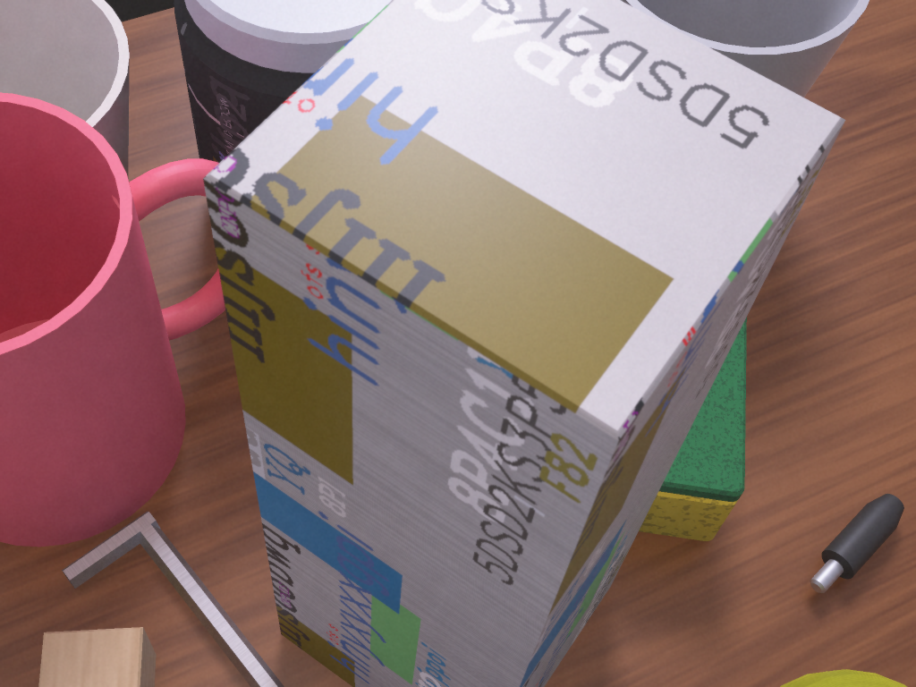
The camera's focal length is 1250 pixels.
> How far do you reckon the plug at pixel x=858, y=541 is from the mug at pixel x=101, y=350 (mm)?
The actual distance between the plug at pixel x=858, y=541 and the mug at pixel x=101, y=350 is close to 231 millimeters.
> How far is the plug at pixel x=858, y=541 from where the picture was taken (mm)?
The z-distance from the camera to the plug at pixel x=858, y=541 is 382 millimeters.
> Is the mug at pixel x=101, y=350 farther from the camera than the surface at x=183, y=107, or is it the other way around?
Of the two, the mug at pixel x=101, y=350 and the surface at x=183, y=107, the farther is the surface at x=183, y=107.
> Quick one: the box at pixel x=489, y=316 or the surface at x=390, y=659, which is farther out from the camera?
Between the box at pixel x=489, y=316 and the surface at x=390, y=659, the one that lies farther from the camera is the surface at x=390, y=659.
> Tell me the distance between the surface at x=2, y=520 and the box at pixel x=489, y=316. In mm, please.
Going straight from the surface at x=2, y=520 to the box at pixel x=489, y=316 covers 236 millimeters.
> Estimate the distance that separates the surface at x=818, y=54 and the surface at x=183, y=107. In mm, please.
In the real scene, the surface at x=818, y=54 and the surface at x=183, y=107 are separated by 230 millimeters, point to point.
